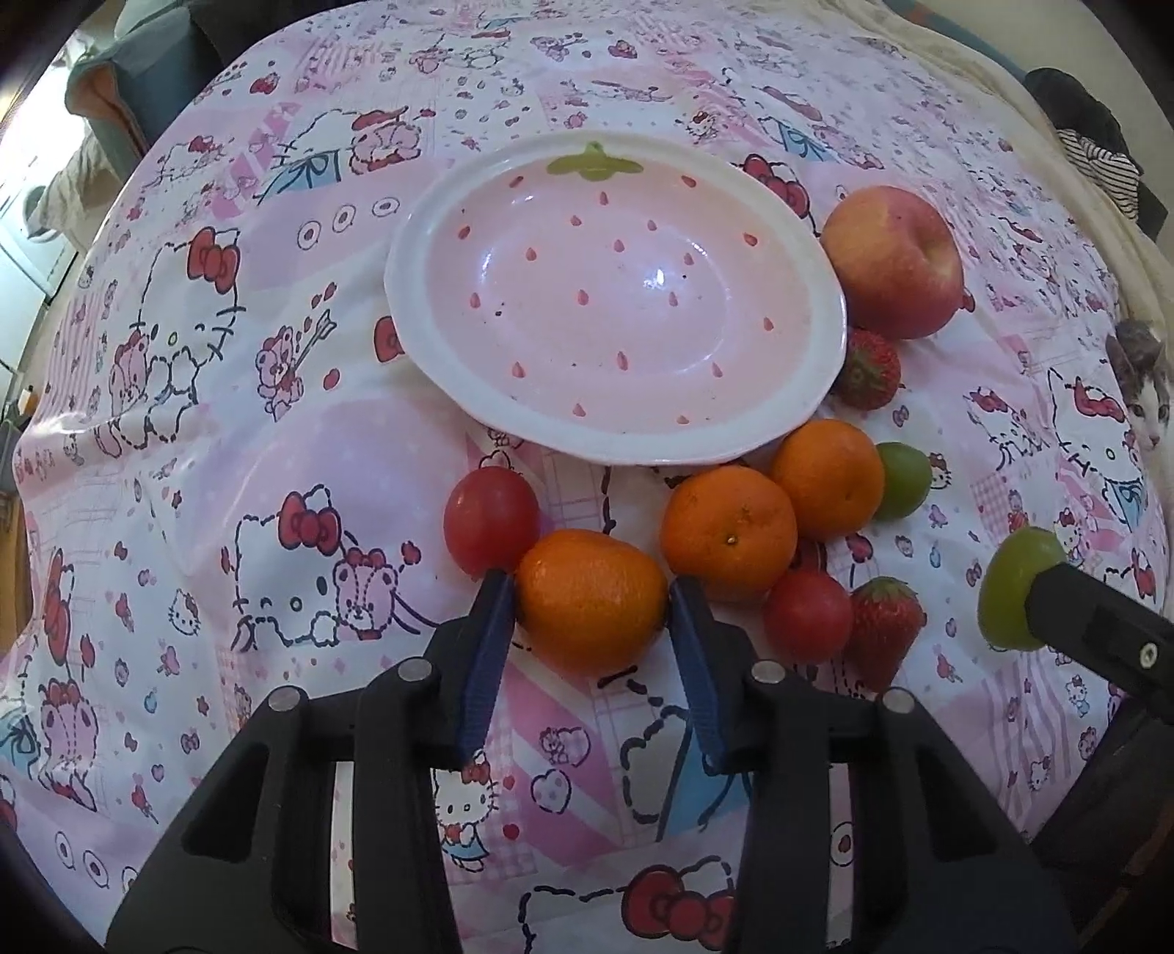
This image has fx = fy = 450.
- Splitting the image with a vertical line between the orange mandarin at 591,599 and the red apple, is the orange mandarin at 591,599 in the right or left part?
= left
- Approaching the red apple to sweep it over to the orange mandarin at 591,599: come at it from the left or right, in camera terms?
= right
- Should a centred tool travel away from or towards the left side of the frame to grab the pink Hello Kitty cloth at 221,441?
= towards
